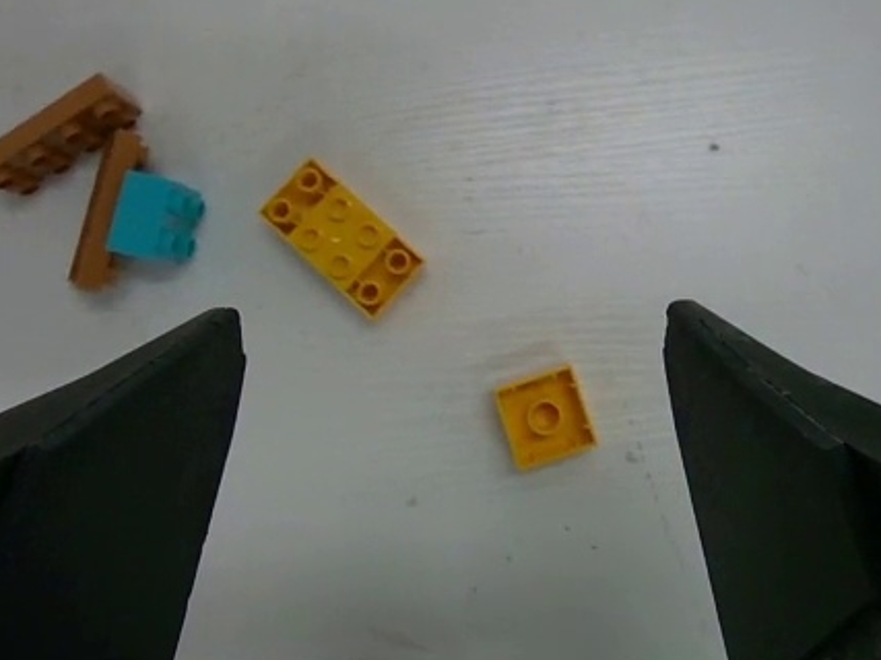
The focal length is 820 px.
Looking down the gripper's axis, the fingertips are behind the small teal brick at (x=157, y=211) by 12.0cm.
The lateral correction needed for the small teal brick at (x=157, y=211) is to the left.
